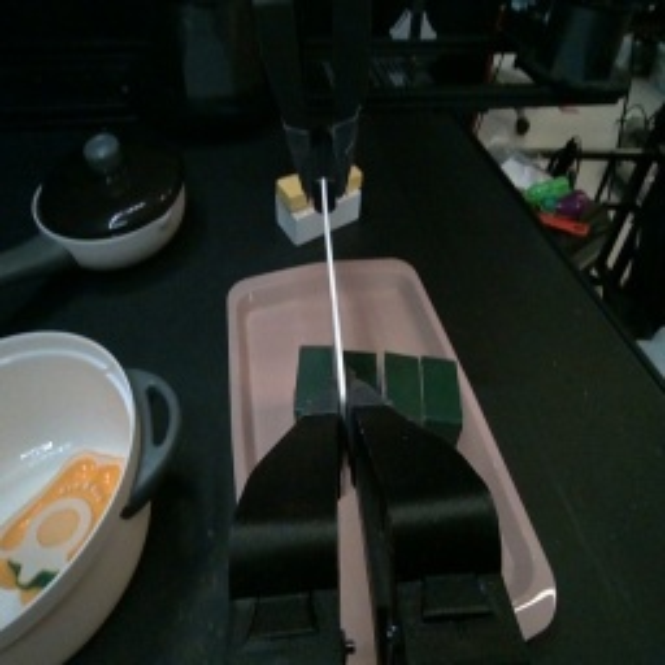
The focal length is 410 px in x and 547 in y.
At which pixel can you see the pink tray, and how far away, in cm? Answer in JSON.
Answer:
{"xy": [497, 458], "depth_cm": 24.3}

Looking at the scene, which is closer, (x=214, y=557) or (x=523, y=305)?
(x=214, y=557)

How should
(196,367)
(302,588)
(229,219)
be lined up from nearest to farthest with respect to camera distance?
(302,588), (196,367), (229,219)

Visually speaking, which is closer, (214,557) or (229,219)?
(214,557)

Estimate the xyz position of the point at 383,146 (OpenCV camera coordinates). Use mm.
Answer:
(59, -170, 487)

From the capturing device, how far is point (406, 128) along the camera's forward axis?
515 mm

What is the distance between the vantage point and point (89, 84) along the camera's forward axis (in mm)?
523

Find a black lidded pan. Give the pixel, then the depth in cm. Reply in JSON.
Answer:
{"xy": [105, 209], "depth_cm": 32.1}

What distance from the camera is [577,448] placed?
0.268 metres

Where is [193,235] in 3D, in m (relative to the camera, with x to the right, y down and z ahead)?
(-0.130, -0.070, 0.376)

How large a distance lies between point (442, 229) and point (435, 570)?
0.356 metres

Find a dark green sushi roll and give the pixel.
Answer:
[393,385]

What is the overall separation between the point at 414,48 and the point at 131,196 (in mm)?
441

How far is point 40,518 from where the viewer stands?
19.9 cm

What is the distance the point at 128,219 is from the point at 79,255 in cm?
4.5

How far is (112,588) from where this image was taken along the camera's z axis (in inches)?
7.52

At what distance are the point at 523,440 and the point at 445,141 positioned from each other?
32.7 cm

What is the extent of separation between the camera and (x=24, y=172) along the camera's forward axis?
1.386 feet

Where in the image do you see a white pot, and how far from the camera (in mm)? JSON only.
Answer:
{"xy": [68, 481], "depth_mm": 212}

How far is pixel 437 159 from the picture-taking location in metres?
0.476

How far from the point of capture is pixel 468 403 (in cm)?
26.3
